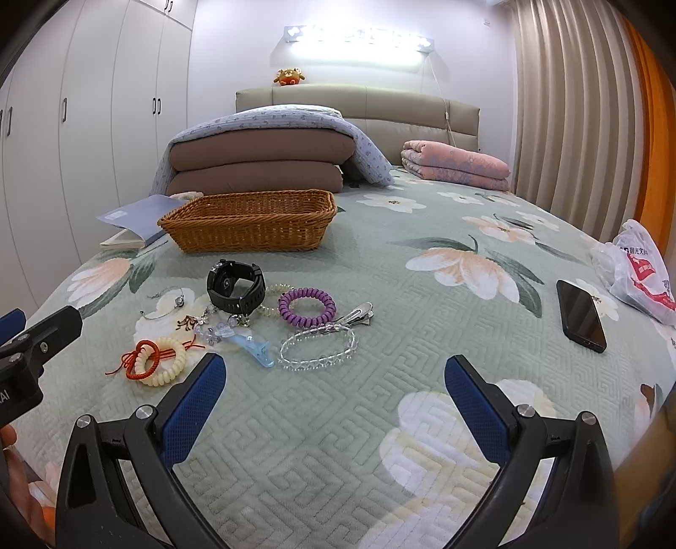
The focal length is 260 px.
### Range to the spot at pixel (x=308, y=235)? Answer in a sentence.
Seen from the camera, the spot at pixel (x=308, y=235) lies at a depth of 0.360 m.

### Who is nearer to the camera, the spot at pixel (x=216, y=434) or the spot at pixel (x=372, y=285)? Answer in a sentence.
Between the spot at pixel (x=216, y=434) and the spot at pixel (x=372, y=285), the one more in the foreground is the spot at pixel (x=216, y=434).

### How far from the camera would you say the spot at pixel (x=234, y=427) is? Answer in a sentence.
The spot at pixel (x=234, y=427) lies at roughly 0.146 m from the camera.

